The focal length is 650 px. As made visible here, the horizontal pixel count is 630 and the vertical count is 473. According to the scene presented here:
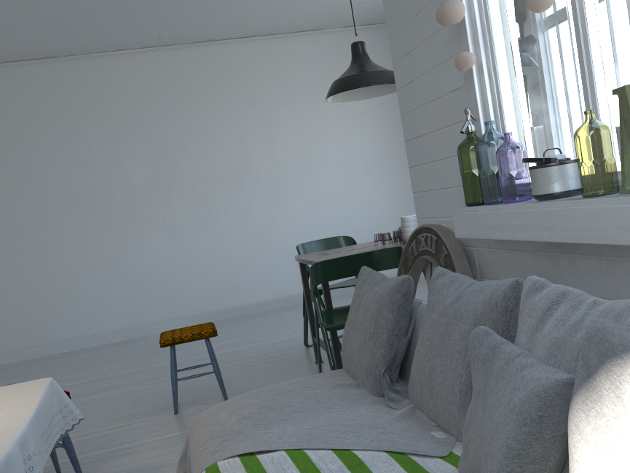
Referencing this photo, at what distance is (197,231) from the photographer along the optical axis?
8633 mm

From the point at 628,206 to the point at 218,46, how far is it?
764cm

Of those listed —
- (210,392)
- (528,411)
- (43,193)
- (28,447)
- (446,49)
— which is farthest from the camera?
(43,193)

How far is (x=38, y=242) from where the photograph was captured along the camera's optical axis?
324 inches

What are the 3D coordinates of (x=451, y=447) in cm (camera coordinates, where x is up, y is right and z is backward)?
(-66, 43, -199)

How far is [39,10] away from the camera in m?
6.52

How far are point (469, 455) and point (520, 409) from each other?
1.11 feet

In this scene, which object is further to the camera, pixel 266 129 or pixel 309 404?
pixel 266 129

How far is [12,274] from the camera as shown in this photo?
321 inches

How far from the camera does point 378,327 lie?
8.77 feet

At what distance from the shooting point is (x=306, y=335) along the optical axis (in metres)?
6.09

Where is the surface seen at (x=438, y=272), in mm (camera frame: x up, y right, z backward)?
(-140, 473, -2465)

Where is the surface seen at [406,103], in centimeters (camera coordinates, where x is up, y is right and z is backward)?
(74, 51, -359)

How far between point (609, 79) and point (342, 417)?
1.49 m

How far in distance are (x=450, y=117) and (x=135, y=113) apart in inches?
245

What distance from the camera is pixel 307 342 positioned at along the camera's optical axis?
20.1ft

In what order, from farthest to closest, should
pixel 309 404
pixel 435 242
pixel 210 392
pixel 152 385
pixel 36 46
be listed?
pixel 36 46 > pixel 152 385 > pixel 210 392 > pixel 435 242 > pixel 309 404

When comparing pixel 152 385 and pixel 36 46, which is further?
pixel 36 46

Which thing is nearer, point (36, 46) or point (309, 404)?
point (309, 404)

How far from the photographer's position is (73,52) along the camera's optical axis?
812 centimetres

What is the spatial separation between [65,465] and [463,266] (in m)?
2.77

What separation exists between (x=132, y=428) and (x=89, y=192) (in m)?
4.54

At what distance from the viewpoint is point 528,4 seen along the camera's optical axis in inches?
82.9
